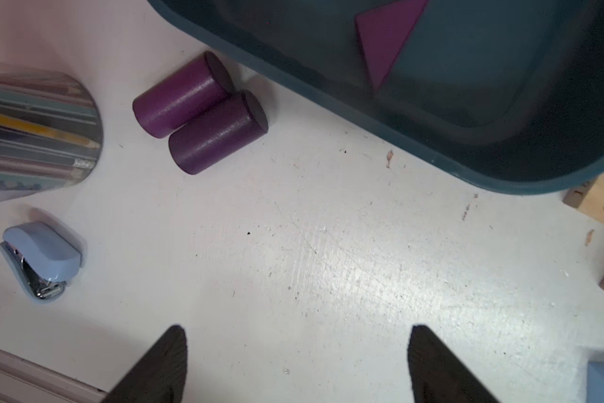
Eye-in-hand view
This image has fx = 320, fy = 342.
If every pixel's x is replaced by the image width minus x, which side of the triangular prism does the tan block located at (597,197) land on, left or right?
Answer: Left
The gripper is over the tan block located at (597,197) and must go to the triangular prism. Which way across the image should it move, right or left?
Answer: Left
